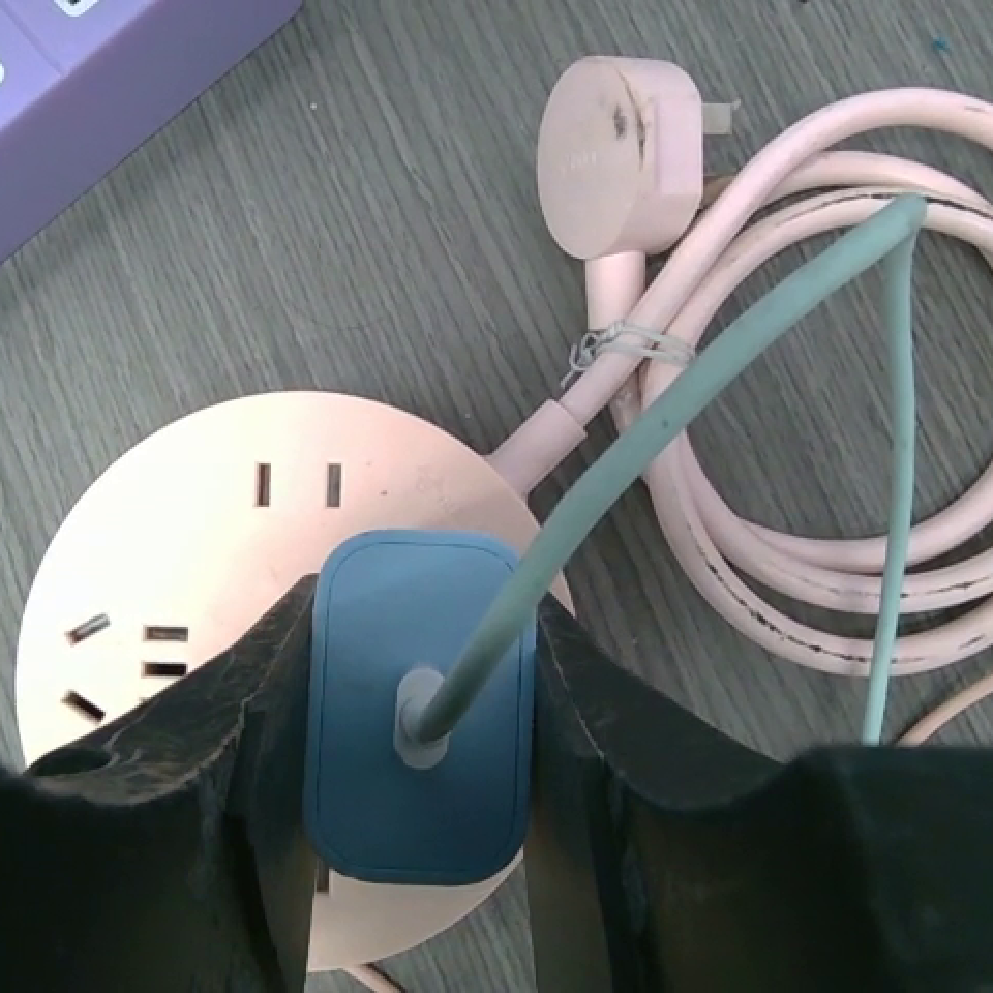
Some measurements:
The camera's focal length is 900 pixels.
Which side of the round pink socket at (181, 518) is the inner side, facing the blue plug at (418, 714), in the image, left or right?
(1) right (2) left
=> (1)
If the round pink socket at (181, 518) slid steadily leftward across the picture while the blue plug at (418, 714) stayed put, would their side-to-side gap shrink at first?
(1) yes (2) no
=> (2)
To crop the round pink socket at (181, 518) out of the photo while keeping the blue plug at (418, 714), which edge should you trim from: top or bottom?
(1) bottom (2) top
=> (2)
